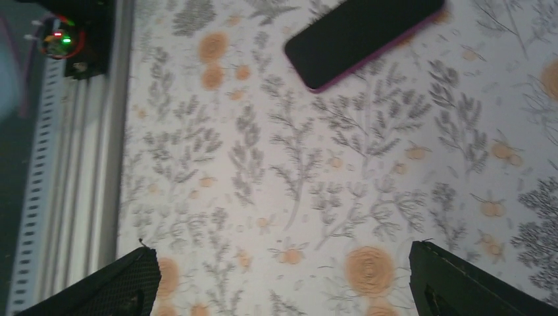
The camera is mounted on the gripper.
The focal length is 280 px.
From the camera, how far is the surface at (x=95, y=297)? Approximately 66 mm.
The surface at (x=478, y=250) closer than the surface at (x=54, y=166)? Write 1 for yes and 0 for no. 1
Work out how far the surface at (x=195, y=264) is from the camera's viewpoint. Approximately 279 mm.
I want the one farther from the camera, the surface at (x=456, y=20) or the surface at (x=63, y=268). The surface at (x=63, y=268).
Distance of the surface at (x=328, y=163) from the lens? Approximately 262 mm.
